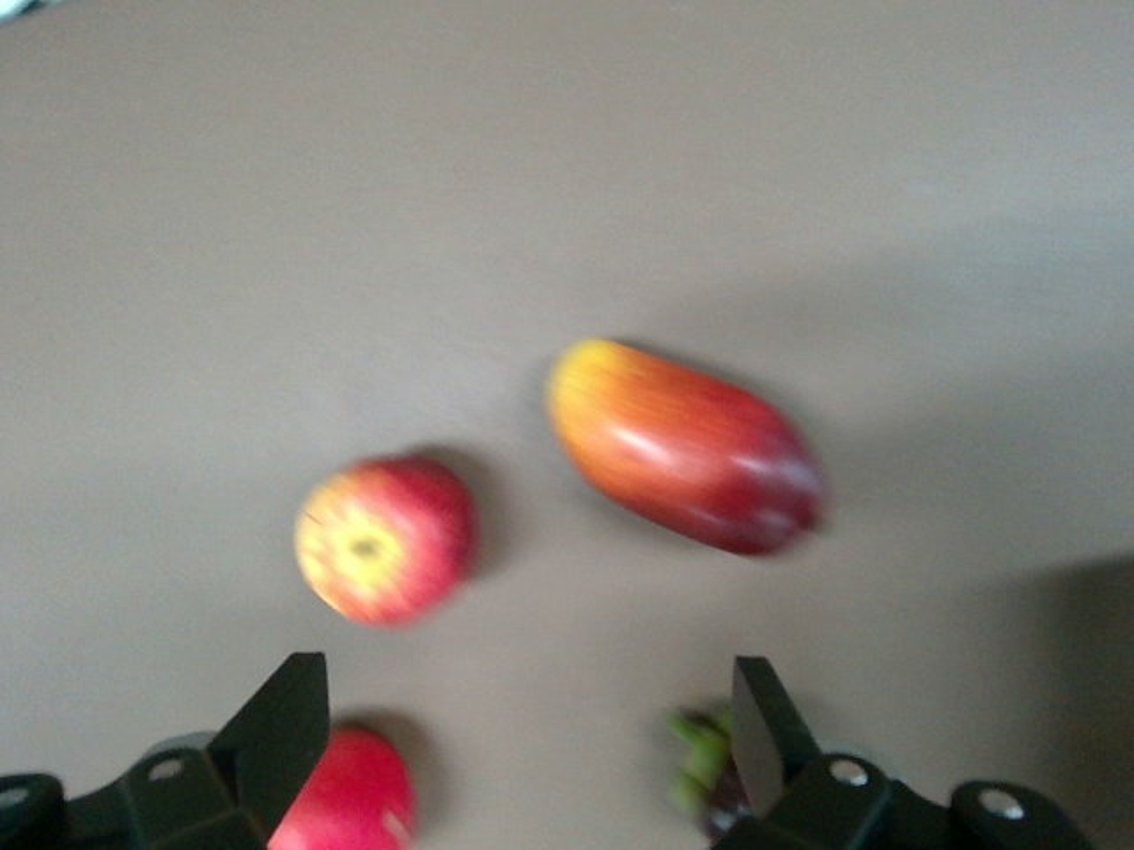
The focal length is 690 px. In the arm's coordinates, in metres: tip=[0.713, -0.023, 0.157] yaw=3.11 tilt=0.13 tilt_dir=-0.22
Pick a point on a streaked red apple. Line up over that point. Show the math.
Streaked red apple: at (357, 804)
Going straight down, the gripper lands at: (595, 542)
Gap right in the image ≈ -0.102 m
Gap up in the image ≈ -0.105 m
Image right, in the arm's axes = (cos(yaw), sin(yaw)) = (cos(3.11), sin(3.11)) = (-1.000, 0.032)
Image up, in the arm's axes = (-sin(yaw), cos(yaw)) = (-0.032, -1.000)
Move = gap right × image right + gap up × image up = -0.102 × (-1.000, 0.032) + (-0.105) × (-0.032, -1.000) = (0.105, 0.102) m
New position = tip + move = (0.713, -0.023) + (0.105, 0.102) = (0.818, 0.079) m
Distance to move = √(0.105² + 0.102²) = 0.146 m
Lined up before moving (within 0.02 m)? 0.146 ≥ 0.02, so no
